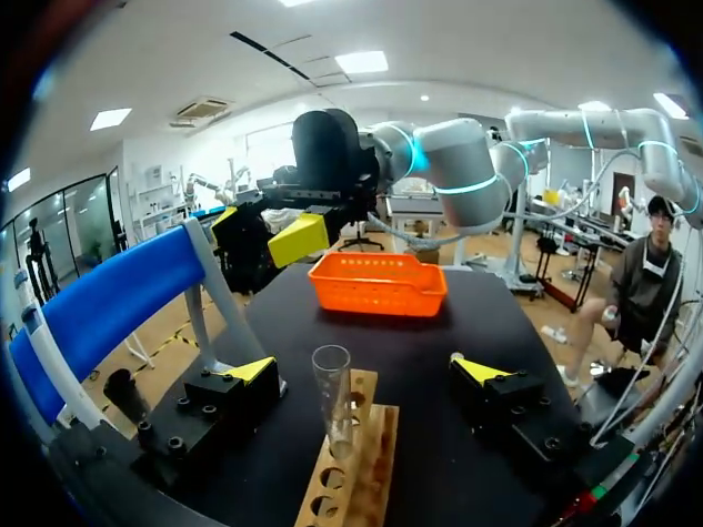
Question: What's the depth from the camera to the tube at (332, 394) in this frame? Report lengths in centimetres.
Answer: about 11.7 centimetres

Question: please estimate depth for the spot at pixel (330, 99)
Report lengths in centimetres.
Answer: about 352.2 centimetres

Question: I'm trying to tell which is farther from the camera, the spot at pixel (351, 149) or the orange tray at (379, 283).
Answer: the orange tray at (379, 283)

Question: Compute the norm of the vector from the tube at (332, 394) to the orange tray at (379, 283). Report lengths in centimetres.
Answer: about 35.1 centimetres

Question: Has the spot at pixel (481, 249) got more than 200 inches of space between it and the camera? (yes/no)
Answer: no

